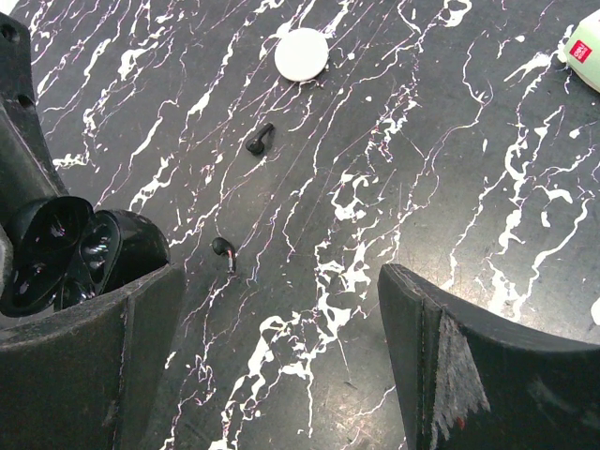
Sliding a ruler held flat across the picture from its bottom edge upward, which of the white round puck or the black earbud located at (221, 246) does the ruler reach first?
Answer:
the black earbud
If only the black earbud located at (221, 246) can be moved, which way, left or right, should it go in the camera image to line up with the gripper?
Answer:
right
